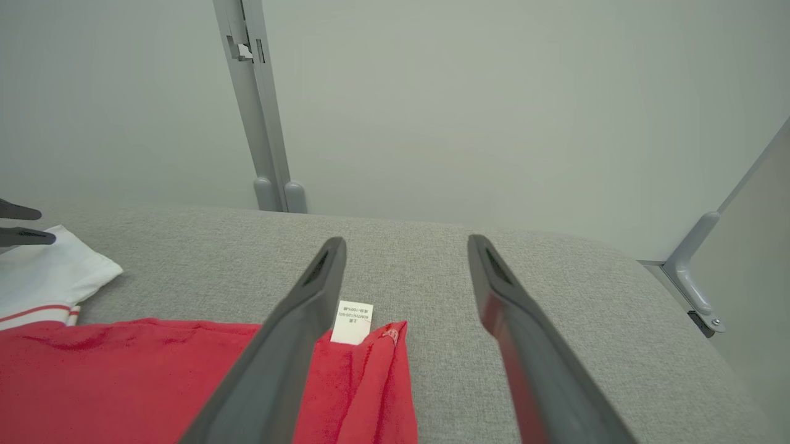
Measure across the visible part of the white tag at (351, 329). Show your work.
Real span ≈ 3.2 cm
Endpoints: (349, 344), (355, 302)
Span in pixels = √((355 - 349)² + (344 - 302)²) = 42 px
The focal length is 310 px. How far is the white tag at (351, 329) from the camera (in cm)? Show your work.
Depth = focal length · real span / span in pixels = 310 · 3.2 / 42 = 23.6 cm
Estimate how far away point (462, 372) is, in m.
0.214
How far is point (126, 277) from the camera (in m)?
0.255
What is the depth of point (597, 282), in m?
0.308
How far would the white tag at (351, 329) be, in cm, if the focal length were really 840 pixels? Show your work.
Depth = focal length · real span / span in pixels = 840 · 3.2 / 42 = 64.0 cm
